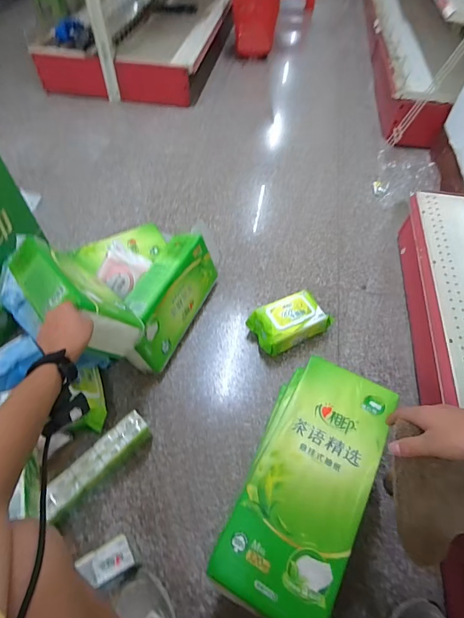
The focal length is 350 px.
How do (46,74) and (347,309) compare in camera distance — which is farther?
(46,74)

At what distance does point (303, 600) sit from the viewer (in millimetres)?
432

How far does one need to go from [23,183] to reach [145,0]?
53.47 inches

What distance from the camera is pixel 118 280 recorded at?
88.2 centimetres

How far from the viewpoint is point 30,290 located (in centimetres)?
71.0

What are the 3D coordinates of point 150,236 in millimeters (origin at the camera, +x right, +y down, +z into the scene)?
(-247, -221, 1056)

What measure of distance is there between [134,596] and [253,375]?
0.493 metres

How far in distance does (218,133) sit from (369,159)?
26.18 inches

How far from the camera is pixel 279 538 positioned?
1.533 ft

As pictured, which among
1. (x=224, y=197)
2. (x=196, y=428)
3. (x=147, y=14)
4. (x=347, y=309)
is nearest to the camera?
(x=196, y=428)

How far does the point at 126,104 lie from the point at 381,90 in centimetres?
124.7

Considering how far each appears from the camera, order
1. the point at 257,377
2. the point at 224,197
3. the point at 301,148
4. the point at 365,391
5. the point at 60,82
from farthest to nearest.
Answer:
1. the point at 60,82
2. the point at 301,148
3. the point at 224,197
4. the point at 257,377
5. the point at 365,391

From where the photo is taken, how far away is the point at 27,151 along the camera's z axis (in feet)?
4.737

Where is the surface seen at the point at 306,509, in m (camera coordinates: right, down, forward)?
(0.102, 0.275, 0.485)

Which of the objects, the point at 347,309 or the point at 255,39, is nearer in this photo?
the point at 347,309

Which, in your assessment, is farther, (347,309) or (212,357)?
(347,309)

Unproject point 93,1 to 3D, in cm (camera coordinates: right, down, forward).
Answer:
(-55.1, -122.9, 136.5)

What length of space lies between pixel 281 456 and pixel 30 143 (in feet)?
5.434

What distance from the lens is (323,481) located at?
50.2cm

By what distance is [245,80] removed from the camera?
1826 millimetres

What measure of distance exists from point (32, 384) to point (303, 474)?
0.380m

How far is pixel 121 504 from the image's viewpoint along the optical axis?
731mm

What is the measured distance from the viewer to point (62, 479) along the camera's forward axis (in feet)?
2.254
